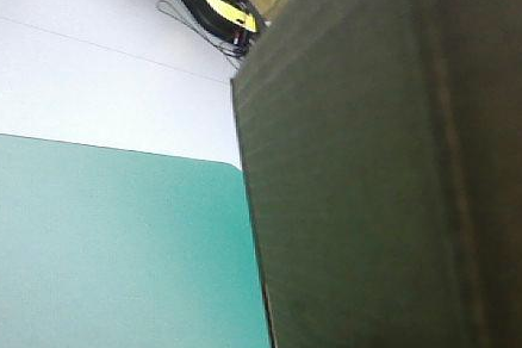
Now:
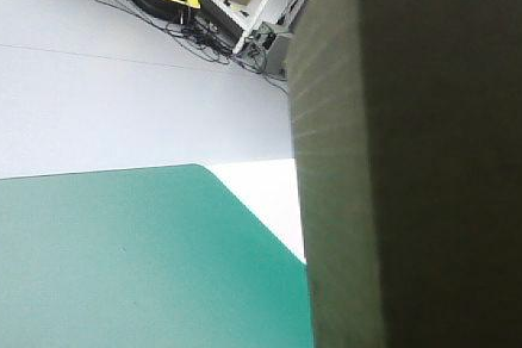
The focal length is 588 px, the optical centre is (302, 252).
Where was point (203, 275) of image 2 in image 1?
[212, 265]
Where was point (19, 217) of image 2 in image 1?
[50, 176]
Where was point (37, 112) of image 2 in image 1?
[81, 101]
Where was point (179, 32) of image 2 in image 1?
[231, 51]
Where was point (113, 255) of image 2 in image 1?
[131, 229]
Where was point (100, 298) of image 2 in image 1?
[111, 264]
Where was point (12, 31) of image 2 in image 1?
[72, 23]
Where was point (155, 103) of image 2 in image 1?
[195, 112]
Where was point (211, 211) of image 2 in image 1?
[231, 209]
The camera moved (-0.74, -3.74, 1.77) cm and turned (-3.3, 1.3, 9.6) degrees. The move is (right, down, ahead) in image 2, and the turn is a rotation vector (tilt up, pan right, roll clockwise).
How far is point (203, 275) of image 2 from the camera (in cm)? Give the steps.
Match in image 1: (212, 265)
Lens distortion: small
Corrected for the turn = (212, 265) rotated by (3.3, -1.3, -9.6) degrees = (199, 247)
Parallax in y = 247 - 275 = -28 px
Pixels from centre = 247 - 252 = -5 px
Depth = (focal length · move down - pixels from centre · move ahead) / parallax = (588 · (-3.74) - (-5) · 1.77) / (-28) = (-2199.12 - (-8.85)) / (-28) = -2190.27 / (-28) = 78.2 cm
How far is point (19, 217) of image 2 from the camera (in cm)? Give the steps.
Match in image 1: (50, 176)
Lens distortion: small
Corrected for the turn = (50, 176) rotated by (3.3, -1.3, -9.6) degrees = (20, 186)
Parallax in y = 186 - 217 = -31 px
Pixels from centre = 186 - 252 = -66 px
Depth = (focal length · move down - pixels from centre · move ahead) / parallax = (588 · (-3.74) - (-66) · 1.77) / (-31) = (-2199.12 - (-116.82)) / (-31) = -2082.3 / (-31) = 67.2 cm
